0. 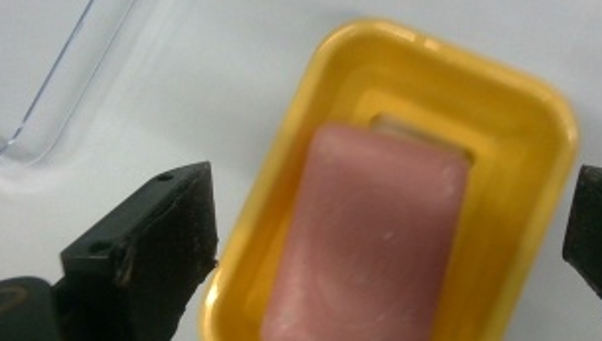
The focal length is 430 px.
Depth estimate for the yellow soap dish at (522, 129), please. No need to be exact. 144 mm
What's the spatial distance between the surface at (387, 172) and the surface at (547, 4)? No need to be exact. 109 mm
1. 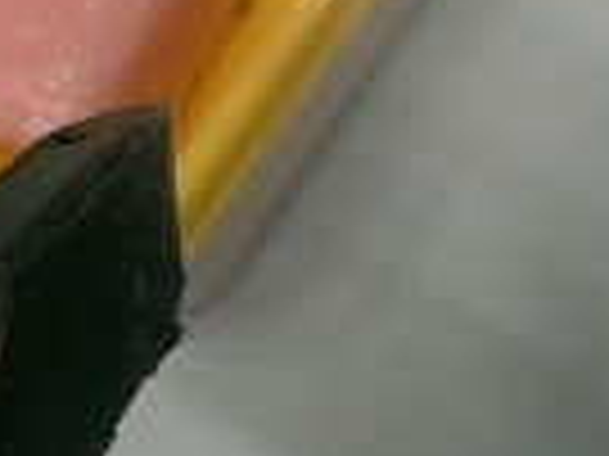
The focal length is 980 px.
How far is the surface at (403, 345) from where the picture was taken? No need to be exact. 176 mm
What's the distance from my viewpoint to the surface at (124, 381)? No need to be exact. 88 mm
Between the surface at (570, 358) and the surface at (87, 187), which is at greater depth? The surface at (570, 358)
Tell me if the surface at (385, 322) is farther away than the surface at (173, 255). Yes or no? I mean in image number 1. Yes
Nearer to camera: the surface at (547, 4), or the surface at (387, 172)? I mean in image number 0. The surface at (387, 172)
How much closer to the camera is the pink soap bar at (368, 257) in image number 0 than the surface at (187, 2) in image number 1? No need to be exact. 32 mm
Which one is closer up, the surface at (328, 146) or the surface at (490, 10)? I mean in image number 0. The surface at (328, 146)
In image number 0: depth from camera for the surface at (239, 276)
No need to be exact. 146 mm
